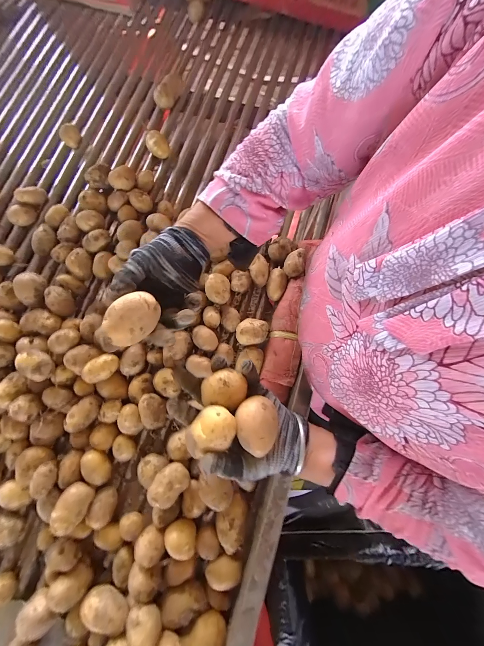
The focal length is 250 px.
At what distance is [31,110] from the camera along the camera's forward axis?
21.58 inches

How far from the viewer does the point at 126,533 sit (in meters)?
0.349

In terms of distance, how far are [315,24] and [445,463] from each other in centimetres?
90.1

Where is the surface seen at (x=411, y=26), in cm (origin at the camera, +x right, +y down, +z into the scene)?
(10.5, -18.3, 15.4)

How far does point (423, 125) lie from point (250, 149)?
0.588ft

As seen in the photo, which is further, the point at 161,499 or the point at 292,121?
the point at 161,499

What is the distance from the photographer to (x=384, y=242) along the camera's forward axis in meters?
0.183

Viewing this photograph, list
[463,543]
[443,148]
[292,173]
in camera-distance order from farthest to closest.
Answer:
[292,173] > [463,543] > [443,148]

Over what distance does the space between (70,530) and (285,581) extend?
0.373 m

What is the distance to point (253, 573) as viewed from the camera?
1.040 feet

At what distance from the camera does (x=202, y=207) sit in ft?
0.981

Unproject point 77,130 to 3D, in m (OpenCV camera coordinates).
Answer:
(-0.347, -0.405, 0.525)

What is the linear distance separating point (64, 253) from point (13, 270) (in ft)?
0.374

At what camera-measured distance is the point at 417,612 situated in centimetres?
59.5

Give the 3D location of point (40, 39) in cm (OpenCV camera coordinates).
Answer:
(-48.1, -67.9, 59.7)

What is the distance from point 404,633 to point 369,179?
905mm

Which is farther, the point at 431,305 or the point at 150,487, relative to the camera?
the point at 150,487

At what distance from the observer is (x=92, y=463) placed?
367mm

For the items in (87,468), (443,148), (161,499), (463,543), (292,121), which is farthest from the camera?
(87,468)

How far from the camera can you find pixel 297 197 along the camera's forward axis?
33.6cm

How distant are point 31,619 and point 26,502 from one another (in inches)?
5.40

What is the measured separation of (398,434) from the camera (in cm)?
21.5

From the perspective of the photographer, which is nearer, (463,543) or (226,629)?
(463,543)
